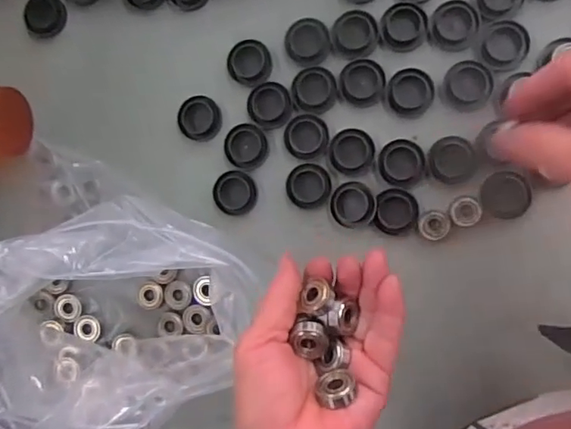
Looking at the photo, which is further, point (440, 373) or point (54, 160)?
point (54, 160)

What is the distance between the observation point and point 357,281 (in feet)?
0.95

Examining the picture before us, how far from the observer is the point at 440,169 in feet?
1.21

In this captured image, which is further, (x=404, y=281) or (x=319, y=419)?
(x=404, y=281)

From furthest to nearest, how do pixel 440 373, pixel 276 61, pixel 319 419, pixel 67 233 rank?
pixel 276 61 > pixel 440 373 > pixel 67 233 > pixel 319 419

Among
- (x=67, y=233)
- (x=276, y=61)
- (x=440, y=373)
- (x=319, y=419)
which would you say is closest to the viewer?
(x=319, y=419)

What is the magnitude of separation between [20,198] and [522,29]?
37.0 cm

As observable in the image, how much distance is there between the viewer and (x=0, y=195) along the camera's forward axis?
413 millimetres

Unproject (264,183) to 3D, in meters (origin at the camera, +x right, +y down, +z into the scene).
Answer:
(-0.015, -0.023, 0.397)

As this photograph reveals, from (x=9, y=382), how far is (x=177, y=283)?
0.12 meters

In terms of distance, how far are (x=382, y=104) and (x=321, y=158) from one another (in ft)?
0.19

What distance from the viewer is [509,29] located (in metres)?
0.36

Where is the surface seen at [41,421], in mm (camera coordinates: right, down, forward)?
(-151, 128, 336)

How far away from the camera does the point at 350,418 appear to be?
26.6cm

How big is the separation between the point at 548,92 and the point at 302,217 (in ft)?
0.61

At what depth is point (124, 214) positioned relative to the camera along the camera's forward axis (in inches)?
12.27

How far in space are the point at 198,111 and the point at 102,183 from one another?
90 mm

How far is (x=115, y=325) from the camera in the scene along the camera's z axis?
419 millimetres

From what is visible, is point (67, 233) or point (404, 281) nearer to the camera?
point (67, 233)

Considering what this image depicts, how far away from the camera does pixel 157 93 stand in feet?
1.32

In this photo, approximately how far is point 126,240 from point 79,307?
0.13 meters

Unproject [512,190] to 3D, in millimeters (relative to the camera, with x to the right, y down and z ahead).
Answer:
(151, -16, 360)

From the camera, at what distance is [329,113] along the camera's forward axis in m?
0.39
